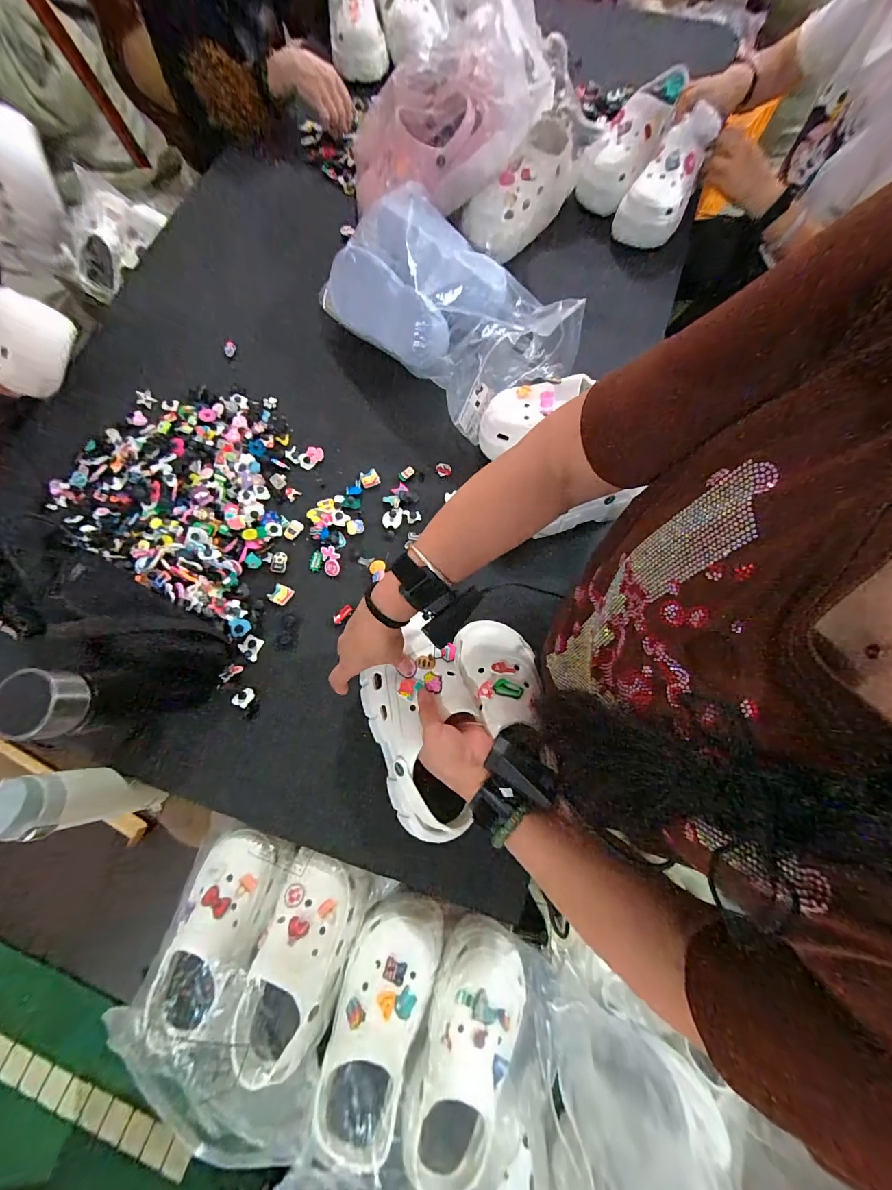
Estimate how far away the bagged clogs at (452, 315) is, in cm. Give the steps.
Opposite edges: (370, 208), (560, 379)
True size ≈ 42.9 cm
Size in pixels = √((560 − 370)² + (379 − 208)²) = 256 px
Focal length ≈ 390 px
Distance from the camera = focal length × true size ÷ size in pixels = 390 × 42.9 ÷ 256 = 65.4 cm
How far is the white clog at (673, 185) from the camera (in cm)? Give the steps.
Opposite edges: (712, 106), (627, 246)
True size ≈ 30.6 cm
Size in pixels = √((712 − 627)² + (246 − 106)²) = 164 px
Distance from the camera = focal length × true size ÷ size in pixels = 390 × 30.6 ÷ 164 = 72.8 cm
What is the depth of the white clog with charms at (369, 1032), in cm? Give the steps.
Opposite edges: (411, 893), (338, 1167)
True size ≈ 34.9 cm
Size in pixels = √((411 − 338)² + (1167 − 893)²) = 284 px
Distance from the camera = focal length × true size ÷ size in pixels = 390 × 34.9 ÷ 284 = 47.9 cm
